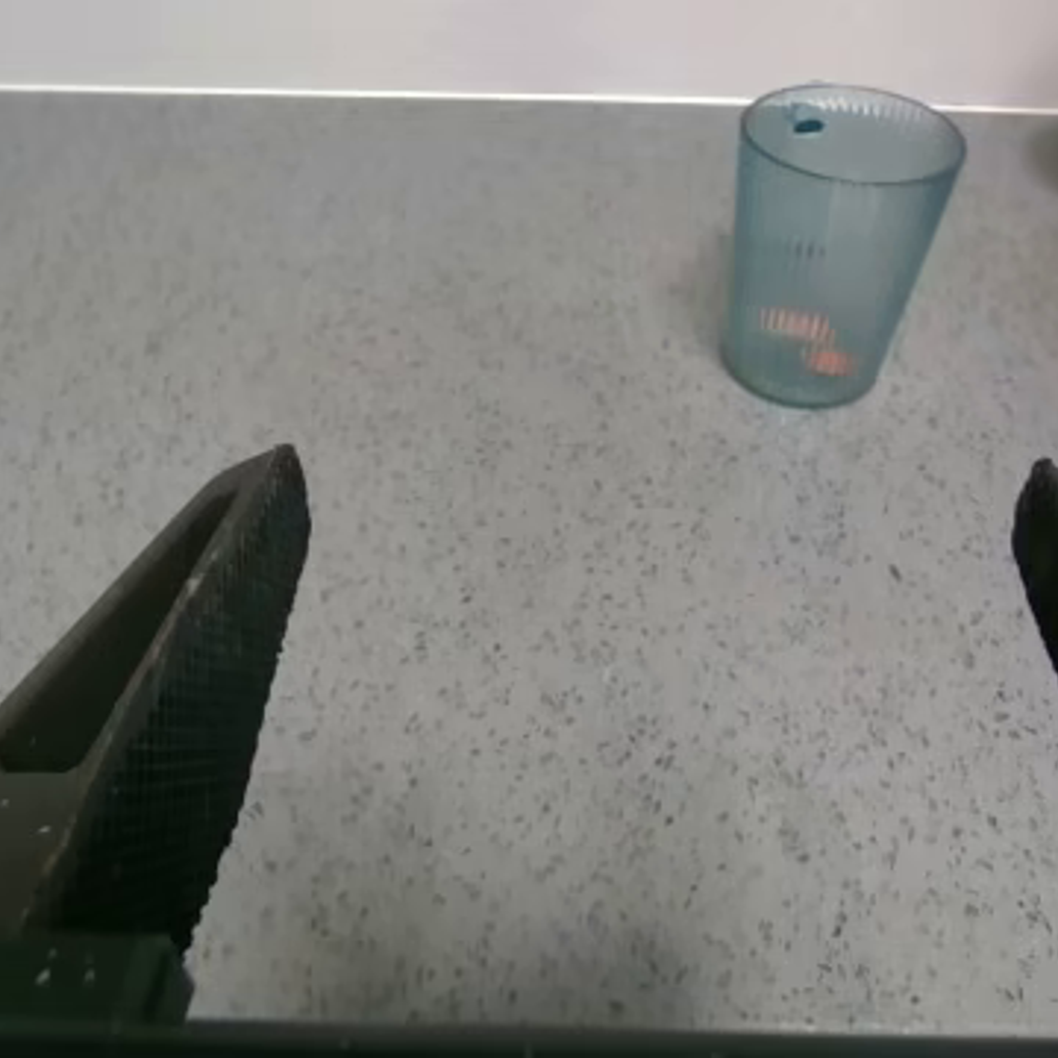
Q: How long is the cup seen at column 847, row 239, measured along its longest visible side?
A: 13.1 centimetres
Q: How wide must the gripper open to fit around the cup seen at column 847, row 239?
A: 7.2 centimetres
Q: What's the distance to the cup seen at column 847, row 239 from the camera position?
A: 34.7 centimetres
